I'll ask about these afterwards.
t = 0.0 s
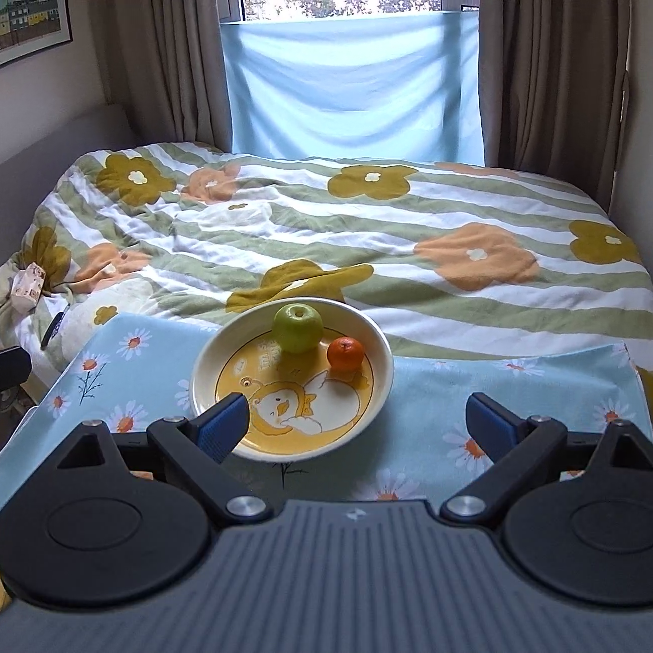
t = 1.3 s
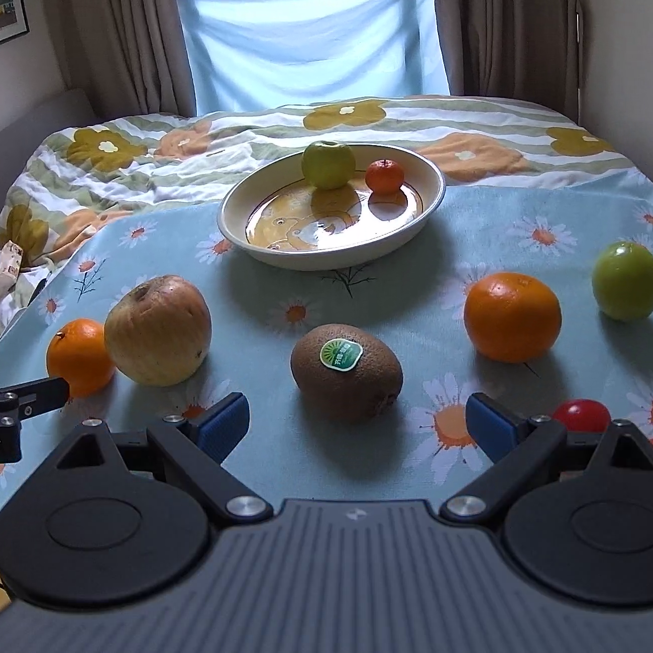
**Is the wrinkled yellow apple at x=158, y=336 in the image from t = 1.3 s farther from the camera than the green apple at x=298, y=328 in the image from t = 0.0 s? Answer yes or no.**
no

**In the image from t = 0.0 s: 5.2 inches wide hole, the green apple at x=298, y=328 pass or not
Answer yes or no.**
yes

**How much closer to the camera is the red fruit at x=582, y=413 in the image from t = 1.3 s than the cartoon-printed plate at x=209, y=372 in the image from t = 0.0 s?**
8.3 inches

